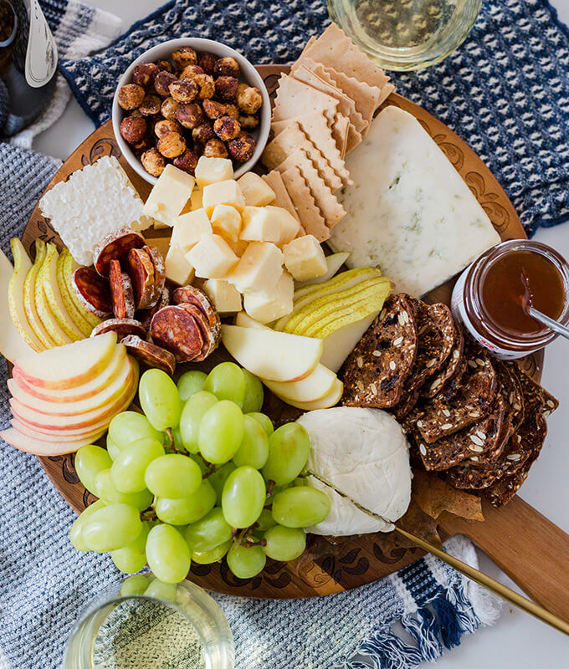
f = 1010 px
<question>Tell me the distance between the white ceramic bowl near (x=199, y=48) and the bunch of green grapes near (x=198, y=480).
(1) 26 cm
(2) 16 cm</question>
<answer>(1) 26 cm</answer>
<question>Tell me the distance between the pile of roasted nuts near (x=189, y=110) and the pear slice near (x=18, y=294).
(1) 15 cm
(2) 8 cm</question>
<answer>(1) 15 cm</answer>
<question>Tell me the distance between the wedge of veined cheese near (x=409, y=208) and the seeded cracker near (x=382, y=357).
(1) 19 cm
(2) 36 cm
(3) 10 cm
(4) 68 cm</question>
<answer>(3) 10 cm</answer>
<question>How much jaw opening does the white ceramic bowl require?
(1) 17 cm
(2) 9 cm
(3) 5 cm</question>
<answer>(2) 9 cm</answer>
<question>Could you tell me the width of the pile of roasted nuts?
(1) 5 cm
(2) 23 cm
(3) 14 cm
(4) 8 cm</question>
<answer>(4) 8 cm</answer>
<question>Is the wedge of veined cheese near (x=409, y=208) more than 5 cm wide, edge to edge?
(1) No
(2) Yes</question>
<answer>(2) Yes</answer>
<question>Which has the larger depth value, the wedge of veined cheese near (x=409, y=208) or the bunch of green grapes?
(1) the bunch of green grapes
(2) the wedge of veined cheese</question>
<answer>(2) the wedge of veined cheese</answer>
